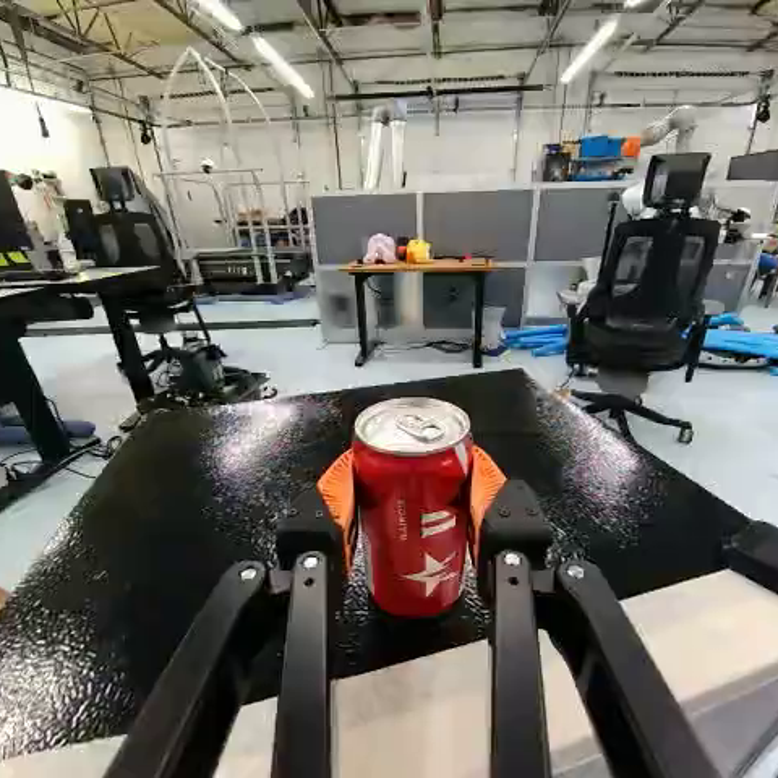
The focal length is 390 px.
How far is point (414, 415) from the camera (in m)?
0.19
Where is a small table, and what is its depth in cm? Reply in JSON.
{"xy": [417, 266], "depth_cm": 249.8}
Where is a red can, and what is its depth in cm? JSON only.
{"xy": [414, 511], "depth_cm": 17.1}
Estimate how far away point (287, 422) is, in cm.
39.7
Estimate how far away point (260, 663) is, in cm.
18.6
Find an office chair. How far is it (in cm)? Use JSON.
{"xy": [652, 290], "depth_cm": 161.0}
